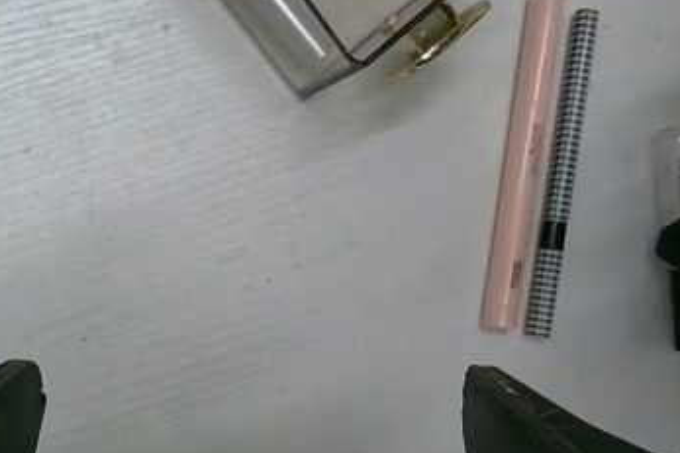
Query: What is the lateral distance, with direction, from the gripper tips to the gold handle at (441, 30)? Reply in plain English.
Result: Probably 5.9 cm to the right.
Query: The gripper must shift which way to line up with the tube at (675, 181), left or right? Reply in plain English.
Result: Right, as far as I can tell.
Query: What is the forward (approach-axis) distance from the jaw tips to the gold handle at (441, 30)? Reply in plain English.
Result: About 14.4 cm along the axis.
